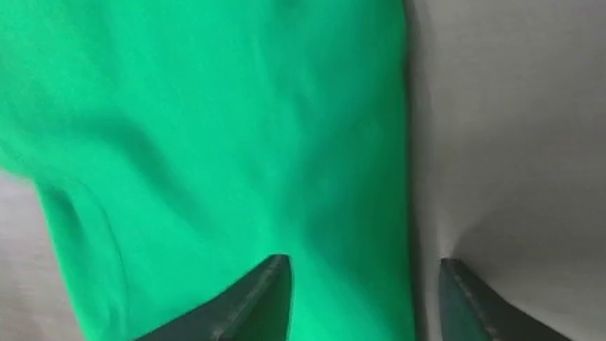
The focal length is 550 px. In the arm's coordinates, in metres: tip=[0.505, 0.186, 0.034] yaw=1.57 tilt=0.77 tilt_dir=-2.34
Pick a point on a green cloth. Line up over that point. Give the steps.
Green cloth: pixel (182, 34)
Where the gripper would land: (383, 254)
Gap right in the picture: about -0.077 m
Gap up in the picture: about 0.058 m
Picture right, in the arm's axes = (cos(yaw), sin(yaw)) = (cos(1.57), sin(1.57)) = (0.001, 1.000)
Picture up, in the arm's axes = (-sin(yaw), cos(yaw)) = (-1.000, 0.001)
Move = gap right * picture right + gap up * picture up = -0.077 * (0.001, 1.000) + 0.058 * (-1.000, 0.001) = (-0.058, -0.077) m
New position = tip + move = (0.505, 0.186) + (-0.058, -0.077) = (0.447, 0.109) m
Distance to move = sqrt((-0.058)^2 + (-0.077)^2) = 0.096 m
Lined up before moving (within 0.02 m)? 0.096 >= 0.02, so no
